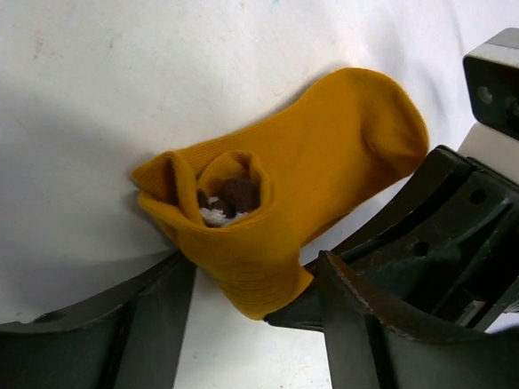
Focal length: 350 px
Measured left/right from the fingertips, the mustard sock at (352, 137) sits 0.055 m to the right.
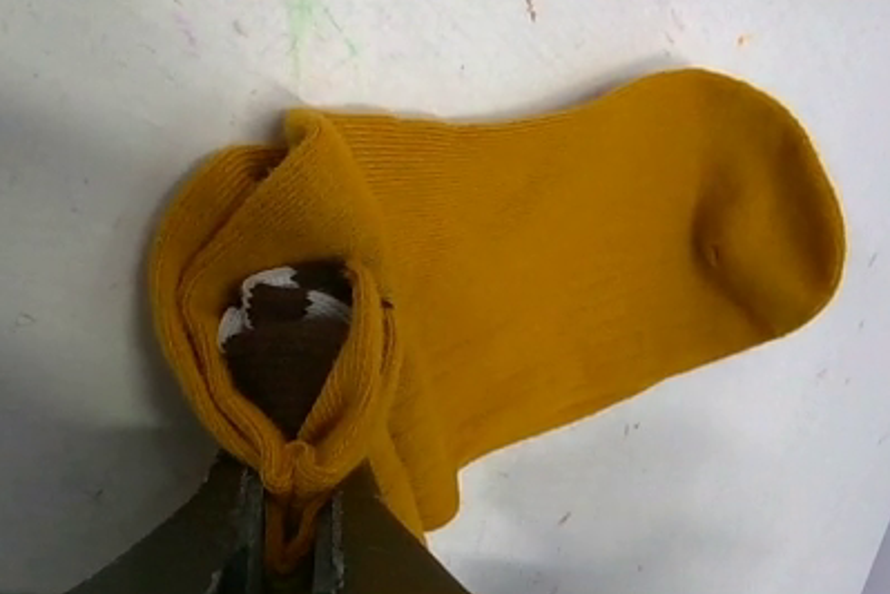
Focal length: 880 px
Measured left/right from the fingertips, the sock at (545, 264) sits 0.053 m to the right.
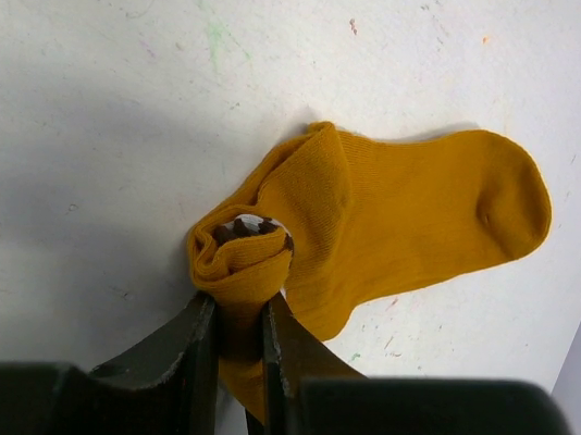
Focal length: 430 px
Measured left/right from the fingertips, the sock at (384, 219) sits 0.065 m to the right.
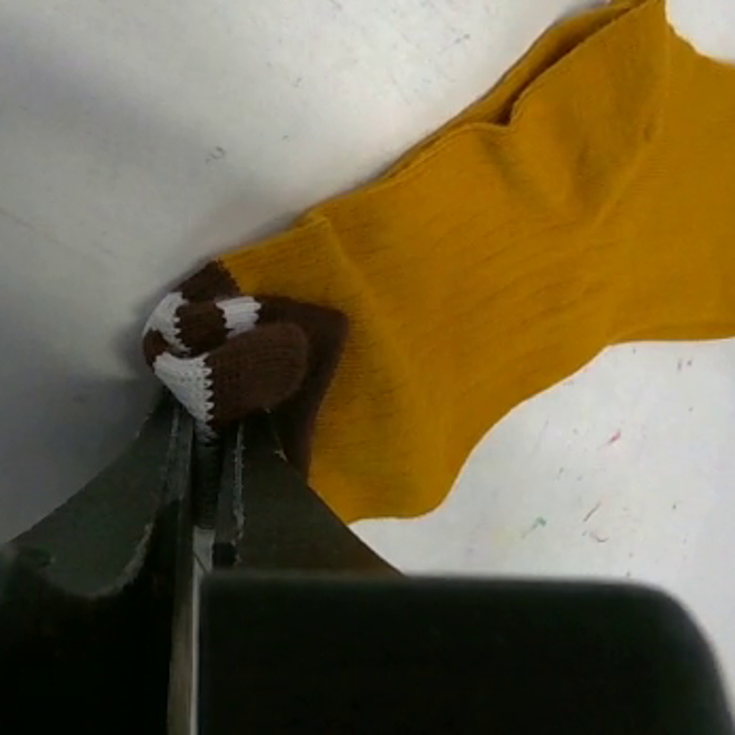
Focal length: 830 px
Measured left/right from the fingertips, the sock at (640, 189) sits 0.103 m to the right.
